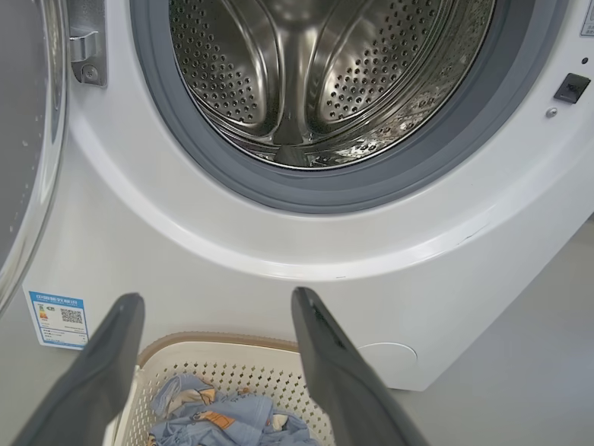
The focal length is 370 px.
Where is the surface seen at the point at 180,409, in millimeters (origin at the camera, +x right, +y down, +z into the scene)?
(-133, 217, 411)

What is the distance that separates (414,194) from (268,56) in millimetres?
340

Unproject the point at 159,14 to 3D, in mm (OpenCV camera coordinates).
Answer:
(-96, -148, 255)

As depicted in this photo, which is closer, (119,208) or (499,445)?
(119,208)

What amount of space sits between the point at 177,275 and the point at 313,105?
0.385m

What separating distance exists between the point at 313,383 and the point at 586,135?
1.214 feet

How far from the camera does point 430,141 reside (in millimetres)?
373

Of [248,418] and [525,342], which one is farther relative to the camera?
[525,342]

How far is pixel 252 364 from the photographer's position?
44.6 cm

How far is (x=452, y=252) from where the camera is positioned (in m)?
0.411

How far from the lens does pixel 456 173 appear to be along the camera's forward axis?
0.376 meters

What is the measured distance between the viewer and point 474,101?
35.0 centimetres

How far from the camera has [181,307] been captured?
1.377 feet

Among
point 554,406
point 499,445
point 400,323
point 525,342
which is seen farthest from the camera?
point 525,342

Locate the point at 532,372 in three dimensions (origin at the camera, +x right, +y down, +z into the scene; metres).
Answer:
(0.407, 0.262, 0.714)

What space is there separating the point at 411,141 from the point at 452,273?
0.149 m

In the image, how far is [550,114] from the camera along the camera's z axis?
34.7 cm

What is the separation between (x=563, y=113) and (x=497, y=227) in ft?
0.363

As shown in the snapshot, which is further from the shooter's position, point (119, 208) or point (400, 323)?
point (400, 323)

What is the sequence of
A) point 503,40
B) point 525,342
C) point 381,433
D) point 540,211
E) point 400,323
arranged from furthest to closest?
point 525,342
point 400,323
point 540,211
point 503,40
point 381,433

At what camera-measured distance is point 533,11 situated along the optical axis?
297mm

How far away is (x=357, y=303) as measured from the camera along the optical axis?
0.446 metres

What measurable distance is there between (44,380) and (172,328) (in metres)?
0.186
